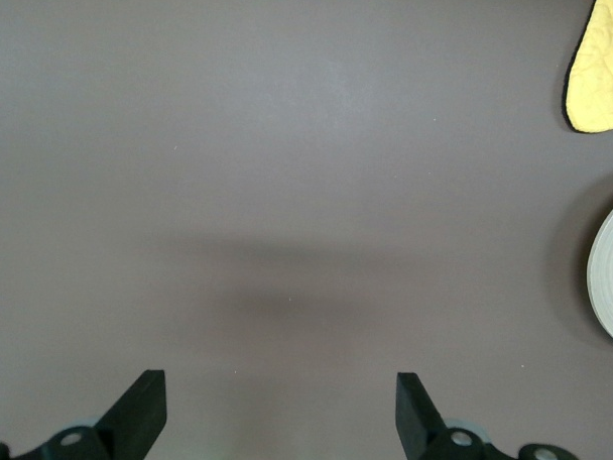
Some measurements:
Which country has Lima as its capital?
Lima is the capital of Peru.
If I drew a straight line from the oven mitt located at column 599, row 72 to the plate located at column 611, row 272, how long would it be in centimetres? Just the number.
28.1
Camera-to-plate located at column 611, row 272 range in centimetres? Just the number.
55.9
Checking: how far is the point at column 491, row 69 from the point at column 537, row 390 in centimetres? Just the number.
50.3
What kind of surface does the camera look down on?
It looks down on a plain, smooth grey surface with a few tiny specks.
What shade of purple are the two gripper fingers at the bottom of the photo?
The gripper fingers aren't purple; they are black.
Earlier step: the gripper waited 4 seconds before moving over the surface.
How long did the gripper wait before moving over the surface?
It waited 4 seconds.
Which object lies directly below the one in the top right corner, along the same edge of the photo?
A pale round object lies below it at the right edge.
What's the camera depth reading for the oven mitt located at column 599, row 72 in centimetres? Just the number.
51.7
